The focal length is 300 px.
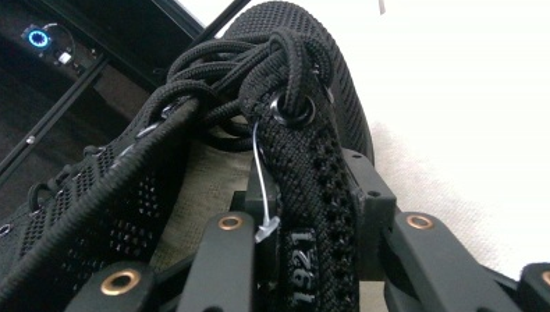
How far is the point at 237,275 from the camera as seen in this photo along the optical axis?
0.186 feet

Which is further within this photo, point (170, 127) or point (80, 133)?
point (80, 133)

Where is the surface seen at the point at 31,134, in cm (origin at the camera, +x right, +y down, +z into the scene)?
(-85.2, -7.5, 106.2)

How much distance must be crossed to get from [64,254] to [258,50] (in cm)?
7.6

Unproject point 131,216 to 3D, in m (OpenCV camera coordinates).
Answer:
(-0.042, 0.018, 0.089)

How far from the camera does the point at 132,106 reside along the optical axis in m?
1.406

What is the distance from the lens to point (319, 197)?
7.7cm

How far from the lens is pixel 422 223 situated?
0.240ft

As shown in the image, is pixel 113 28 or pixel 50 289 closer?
pixel 50 289

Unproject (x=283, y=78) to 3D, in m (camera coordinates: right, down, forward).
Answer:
(0.002, -0.021, 0.083)

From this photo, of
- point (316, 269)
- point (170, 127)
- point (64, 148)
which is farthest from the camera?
point (64, 148)

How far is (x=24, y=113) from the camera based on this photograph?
1.106m

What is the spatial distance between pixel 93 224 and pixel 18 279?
18mm

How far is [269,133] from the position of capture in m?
0.082

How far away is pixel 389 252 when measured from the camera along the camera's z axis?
0.236 ft

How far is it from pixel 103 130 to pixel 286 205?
4.681ft

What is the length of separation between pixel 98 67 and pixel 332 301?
1.511 meters

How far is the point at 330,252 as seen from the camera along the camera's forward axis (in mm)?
74

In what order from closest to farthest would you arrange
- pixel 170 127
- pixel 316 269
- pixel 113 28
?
pixel 316 269 → pixel 170 127 → pixel 113 28

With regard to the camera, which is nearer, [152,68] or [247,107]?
[247,107]

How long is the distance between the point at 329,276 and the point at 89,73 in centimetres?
148.9

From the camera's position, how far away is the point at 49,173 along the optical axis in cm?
110.5
